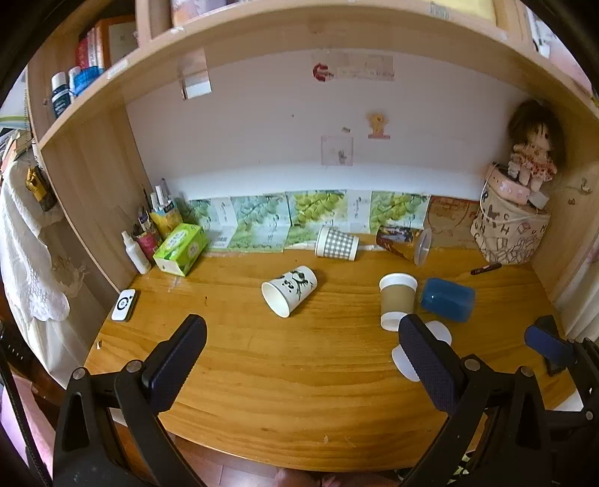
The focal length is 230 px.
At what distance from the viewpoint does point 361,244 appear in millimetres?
538

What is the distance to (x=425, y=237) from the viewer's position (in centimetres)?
42.8

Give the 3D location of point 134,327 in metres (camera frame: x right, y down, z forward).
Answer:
(-0.371, 0.173, 0.400)

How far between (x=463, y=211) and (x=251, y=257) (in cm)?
57.6

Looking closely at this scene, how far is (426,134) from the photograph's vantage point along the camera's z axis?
40.2cm

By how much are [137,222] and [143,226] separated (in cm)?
7.4

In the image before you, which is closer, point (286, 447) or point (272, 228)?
point (286, 447)

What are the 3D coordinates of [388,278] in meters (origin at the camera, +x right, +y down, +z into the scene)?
(0.153, 0.047, 0.376)

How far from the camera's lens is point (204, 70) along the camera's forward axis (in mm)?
358

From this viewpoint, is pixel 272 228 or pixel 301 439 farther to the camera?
pixel 272 228

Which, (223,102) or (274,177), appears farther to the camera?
(274,177)

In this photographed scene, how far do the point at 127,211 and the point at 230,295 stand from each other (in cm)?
37.4

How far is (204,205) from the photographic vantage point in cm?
61.0

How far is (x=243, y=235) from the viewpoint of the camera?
60.4 centimetres

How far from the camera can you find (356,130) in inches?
16.95

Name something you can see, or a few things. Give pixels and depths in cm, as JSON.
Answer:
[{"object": "panda-print cup", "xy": [290, 290], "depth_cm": 38.1}]

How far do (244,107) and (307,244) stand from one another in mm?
351

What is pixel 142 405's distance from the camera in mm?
46
